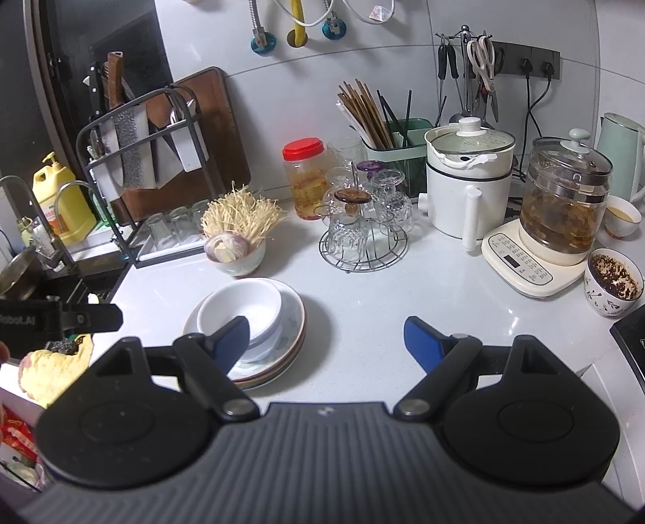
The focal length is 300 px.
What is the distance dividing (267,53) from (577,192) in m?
0.648

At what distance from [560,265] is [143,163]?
2.652 ft

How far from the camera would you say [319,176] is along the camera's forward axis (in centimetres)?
64.8

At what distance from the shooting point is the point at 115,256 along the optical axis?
29.07 inches

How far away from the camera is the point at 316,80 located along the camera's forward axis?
59.7 cm

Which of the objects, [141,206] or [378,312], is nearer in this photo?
[378,312]

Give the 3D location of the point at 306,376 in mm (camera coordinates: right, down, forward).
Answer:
(-26, 170, 370)

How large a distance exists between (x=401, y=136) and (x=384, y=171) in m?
0.153

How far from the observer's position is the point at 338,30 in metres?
0.511

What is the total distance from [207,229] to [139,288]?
238mm

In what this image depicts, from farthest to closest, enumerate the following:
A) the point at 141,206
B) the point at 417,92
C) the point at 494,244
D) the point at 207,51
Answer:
the point at 141,206, the point at 417,92, the point at 207,51, the point at 494,244

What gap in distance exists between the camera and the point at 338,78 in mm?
598

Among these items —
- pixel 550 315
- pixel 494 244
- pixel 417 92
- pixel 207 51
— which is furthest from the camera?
pixel 417 92

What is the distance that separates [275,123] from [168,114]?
0.249 meters

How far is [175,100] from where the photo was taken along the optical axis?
0.490 m

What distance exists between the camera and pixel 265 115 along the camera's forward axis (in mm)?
639

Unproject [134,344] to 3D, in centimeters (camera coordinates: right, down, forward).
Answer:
(-5.9, 3.0, 7.5)

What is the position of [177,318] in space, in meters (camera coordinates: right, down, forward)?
(-0.278, 0.131, 0.497)

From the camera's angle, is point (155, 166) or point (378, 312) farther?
point (155, 166)

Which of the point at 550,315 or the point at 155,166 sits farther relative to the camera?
the point at 155,166

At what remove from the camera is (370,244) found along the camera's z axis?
0.513 metres

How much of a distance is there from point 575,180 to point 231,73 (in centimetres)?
69.5

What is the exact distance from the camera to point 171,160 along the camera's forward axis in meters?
0.548
